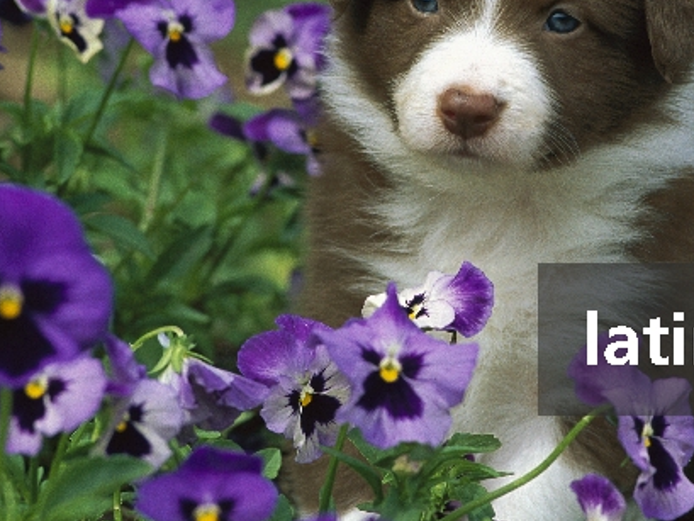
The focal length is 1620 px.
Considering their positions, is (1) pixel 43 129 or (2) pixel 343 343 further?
(1) pixel 43 129

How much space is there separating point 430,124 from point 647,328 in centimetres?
59

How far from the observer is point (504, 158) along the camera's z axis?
2868 millimetres

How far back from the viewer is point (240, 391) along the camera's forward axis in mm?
2440

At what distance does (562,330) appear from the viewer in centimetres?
303

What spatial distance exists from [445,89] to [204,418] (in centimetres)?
72

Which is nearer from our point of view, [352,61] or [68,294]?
[68,294]

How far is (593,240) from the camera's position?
10.0 feet

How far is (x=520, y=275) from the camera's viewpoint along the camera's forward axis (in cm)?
307

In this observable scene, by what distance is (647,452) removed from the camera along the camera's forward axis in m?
2.33

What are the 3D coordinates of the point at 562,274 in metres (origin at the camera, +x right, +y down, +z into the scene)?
(0.40, 0.03, 3.04)

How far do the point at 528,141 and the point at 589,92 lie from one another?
215mm

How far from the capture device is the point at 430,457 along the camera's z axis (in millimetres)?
2178

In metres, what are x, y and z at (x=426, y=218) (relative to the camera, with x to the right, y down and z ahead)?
(0.16, -0.08, 3.18)

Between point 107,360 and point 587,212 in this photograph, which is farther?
point 587,212

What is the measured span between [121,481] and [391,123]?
52.5 inches

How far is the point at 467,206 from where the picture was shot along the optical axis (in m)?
3.16

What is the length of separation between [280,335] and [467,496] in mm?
358

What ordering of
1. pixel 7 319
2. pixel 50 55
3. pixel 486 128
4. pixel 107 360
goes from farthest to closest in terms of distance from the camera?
pixel 50 55, pixel 486 128, pixel 107 360, pixel 7 319

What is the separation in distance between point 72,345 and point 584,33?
1.42 meters

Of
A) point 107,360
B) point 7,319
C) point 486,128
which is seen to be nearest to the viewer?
point 7,319

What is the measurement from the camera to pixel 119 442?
7.09ft

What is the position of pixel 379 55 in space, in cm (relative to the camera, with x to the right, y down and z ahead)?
(6, -40, 314)
